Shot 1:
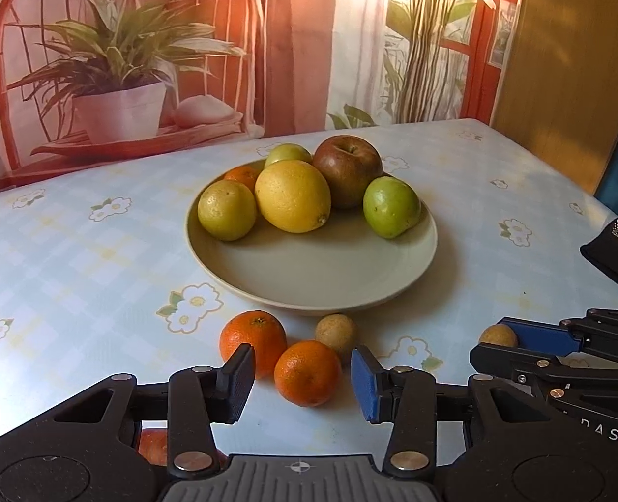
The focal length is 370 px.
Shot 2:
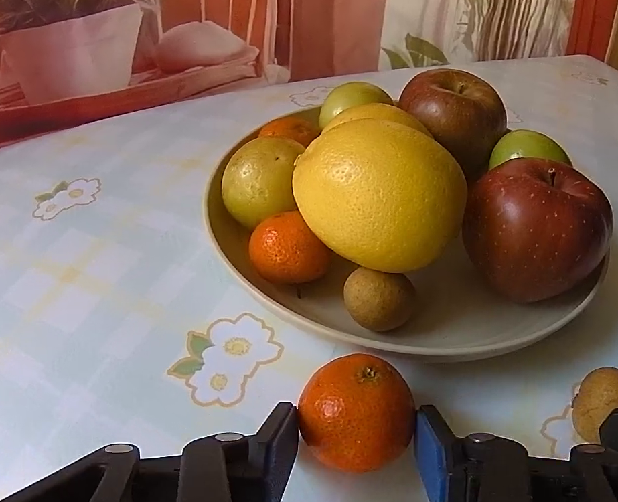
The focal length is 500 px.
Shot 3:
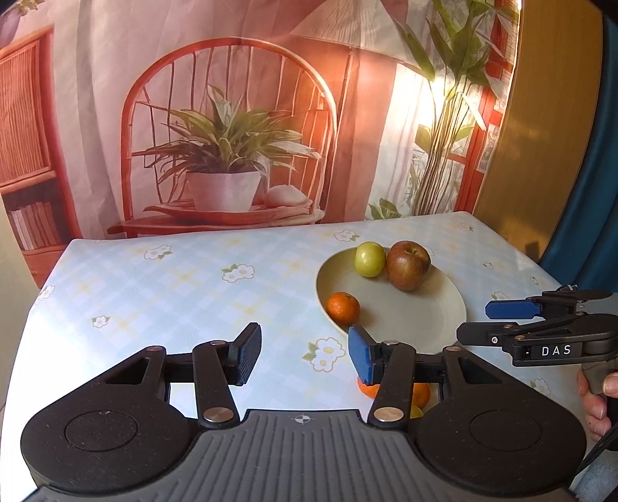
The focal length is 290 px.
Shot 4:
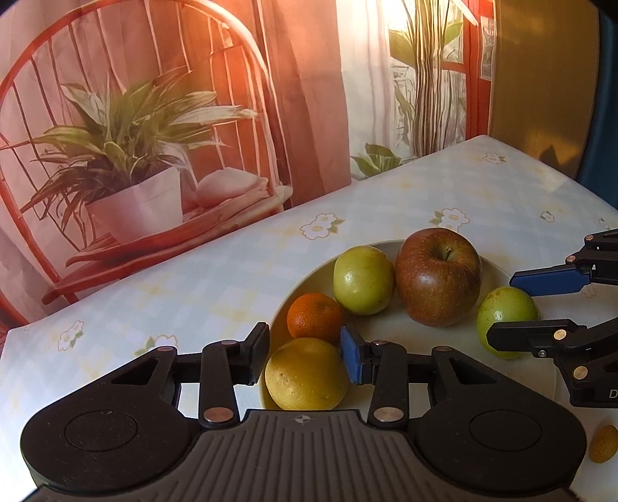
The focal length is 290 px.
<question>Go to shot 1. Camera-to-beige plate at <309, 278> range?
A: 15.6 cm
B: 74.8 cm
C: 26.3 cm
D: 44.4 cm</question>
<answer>C</answer>
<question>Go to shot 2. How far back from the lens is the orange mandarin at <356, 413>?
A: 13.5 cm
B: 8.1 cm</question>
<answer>A</answer>
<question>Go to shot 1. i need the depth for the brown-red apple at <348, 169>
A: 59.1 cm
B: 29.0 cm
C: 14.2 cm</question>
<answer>B</answer>
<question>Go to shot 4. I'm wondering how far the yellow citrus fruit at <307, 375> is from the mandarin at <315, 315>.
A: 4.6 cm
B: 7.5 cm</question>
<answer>A</answer>
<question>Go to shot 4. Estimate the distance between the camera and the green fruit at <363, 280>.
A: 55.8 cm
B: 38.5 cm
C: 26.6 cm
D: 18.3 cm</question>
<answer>D</answer>
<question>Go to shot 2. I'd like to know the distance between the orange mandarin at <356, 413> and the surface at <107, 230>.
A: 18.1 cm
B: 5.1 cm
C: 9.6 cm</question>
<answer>A</answer>
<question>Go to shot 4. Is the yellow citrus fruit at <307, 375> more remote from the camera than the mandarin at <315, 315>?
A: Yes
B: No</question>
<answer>B</answer>
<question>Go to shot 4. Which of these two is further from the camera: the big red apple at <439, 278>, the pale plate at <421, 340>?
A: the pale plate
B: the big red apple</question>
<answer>A</answer>
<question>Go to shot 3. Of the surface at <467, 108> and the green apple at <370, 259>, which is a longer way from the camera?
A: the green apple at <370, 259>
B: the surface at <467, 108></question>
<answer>B</answer>
